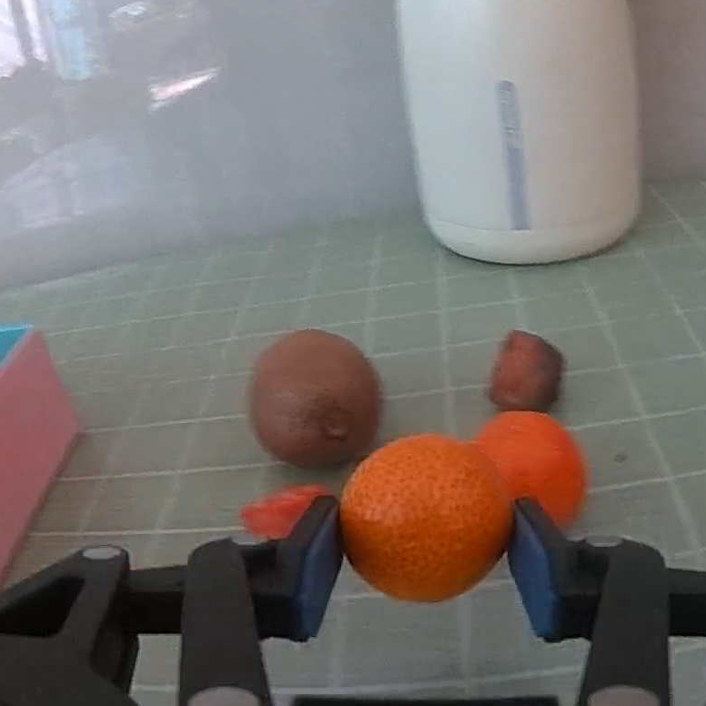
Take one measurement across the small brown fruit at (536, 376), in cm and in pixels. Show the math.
Actual size ≈ 2.5 cm
Edge pixels: (493, 366), (561, 383)
Size in pixels = √((561 − 493)² + (383 − 366)²) = 70 px
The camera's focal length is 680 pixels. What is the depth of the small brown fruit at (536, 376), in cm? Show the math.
Distance from the camera = focal length × actual size ÷ size in pixels = 680 × 2.5 ÷ 70 = 24.3 cm
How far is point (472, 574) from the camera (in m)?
0.118
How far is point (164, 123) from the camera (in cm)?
43.2
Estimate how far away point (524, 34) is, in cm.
29.2
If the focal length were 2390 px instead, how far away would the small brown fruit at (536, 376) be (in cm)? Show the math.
Distance from the camera = focal length × actual size ÷ size in pixels = 2390 × 2.5 ÷ 70 = 85.4 cm
